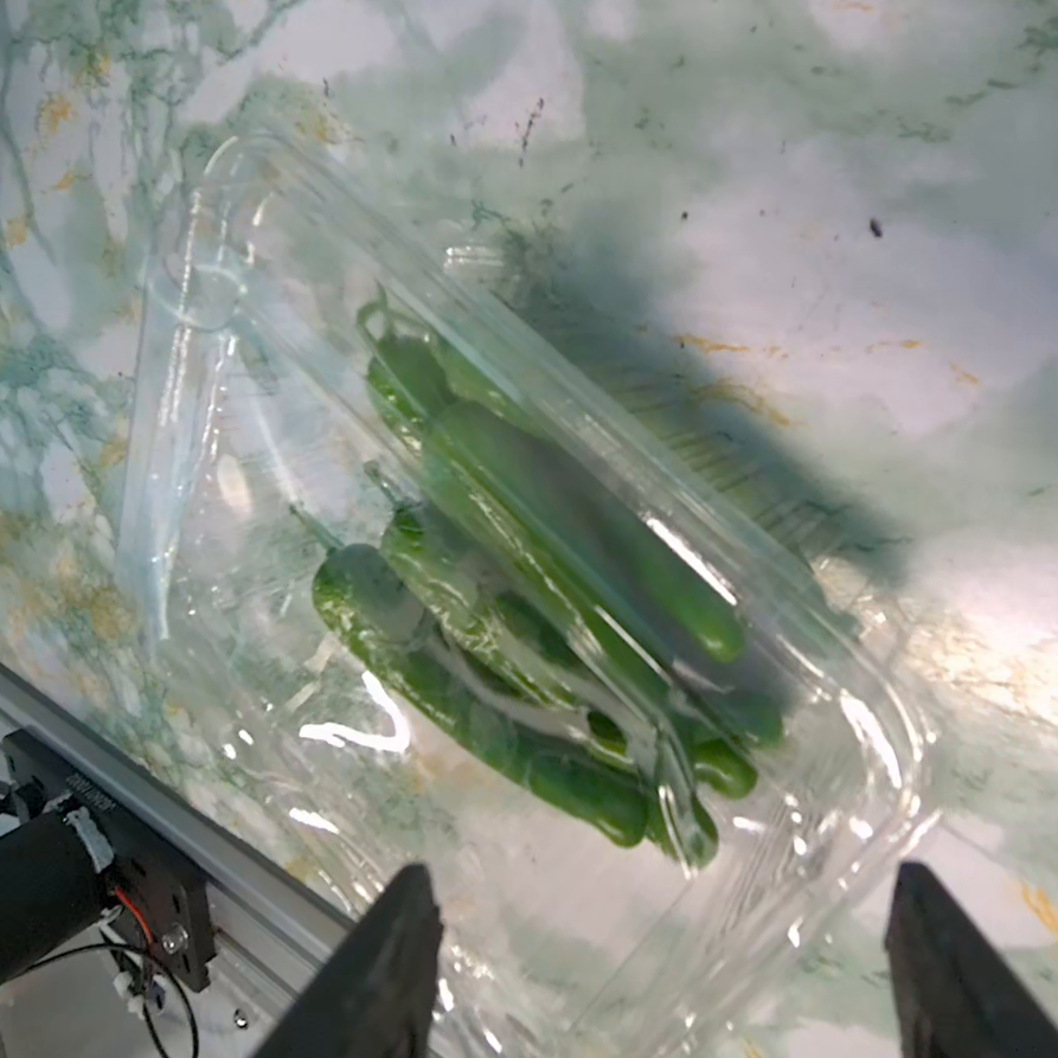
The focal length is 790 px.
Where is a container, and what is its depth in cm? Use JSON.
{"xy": [473, 623], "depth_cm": 17.2}
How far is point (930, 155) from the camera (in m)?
0.140
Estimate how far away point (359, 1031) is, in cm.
7.1
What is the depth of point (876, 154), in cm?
14.4
